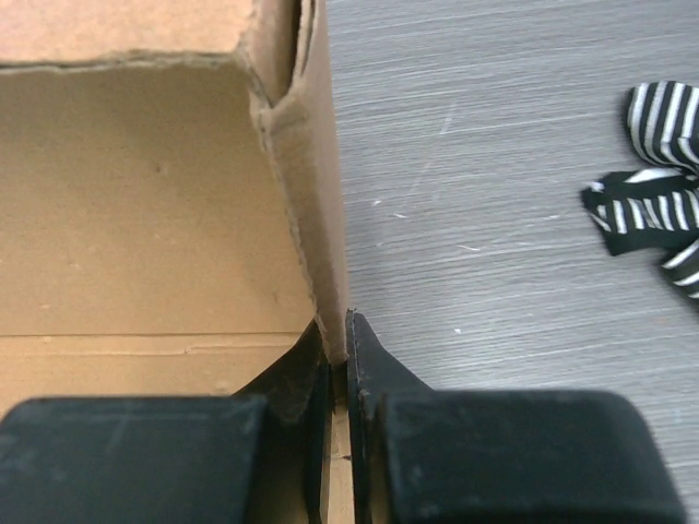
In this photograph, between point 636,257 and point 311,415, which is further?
point 636,257

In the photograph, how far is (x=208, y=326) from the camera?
213 millimetres

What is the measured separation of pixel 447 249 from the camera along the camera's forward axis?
0.892ft

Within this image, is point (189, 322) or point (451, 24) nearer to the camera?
point (189, 322)

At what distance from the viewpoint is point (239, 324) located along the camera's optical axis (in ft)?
0.696

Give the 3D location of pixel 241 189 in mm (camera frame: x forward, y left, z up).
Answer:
(145, 34, 26)

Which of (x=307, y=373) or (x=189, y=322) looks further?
(x=189, y=322)

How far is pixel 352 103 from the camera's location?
0.303 m

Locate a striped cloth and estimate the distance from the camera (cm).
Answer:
(655, 185), 27.1 cm

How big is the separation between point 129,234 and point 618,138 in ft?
1.015

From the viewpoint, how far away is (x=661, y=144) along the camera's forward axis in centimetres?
27.1

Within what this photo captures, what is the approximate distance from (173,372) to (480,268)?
18.8cm

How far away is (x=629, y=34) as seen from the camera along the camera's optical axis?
31.5 cm

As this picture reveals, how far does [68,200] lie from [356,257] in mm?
162

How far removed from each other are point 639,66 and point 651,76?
1.2cm

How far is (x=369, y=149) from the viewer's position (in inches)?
11.51

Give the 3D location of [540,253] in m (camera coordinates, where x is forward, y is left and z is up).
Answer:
(0.270, -0.124, 0.008)

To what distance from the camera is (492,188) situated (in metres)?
0.283
